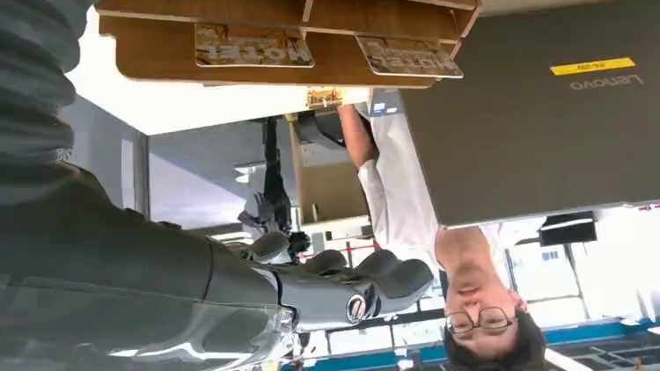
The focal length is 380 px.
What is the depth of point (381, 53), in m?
0.21
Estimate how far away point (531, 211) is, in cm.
26.4
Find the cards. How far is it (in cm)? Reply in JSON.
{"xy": [253, 44], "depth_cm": 18.8}
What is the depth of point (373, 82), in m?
0.24
